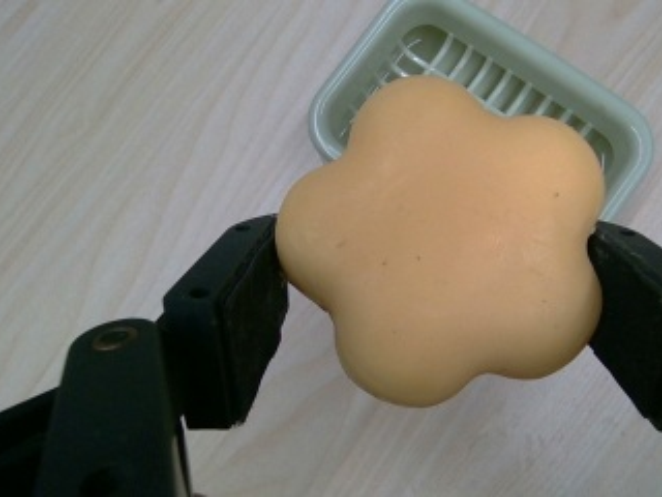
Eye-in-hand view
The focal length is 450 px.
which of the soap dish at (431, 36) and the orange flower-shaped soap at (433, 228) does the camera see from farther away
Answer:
the soap dish
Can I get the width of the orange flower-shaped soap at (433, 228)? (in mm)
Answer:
57mm
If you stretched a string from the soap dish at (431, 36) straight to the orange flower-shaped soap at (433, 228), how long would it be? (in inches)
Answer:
5.7in
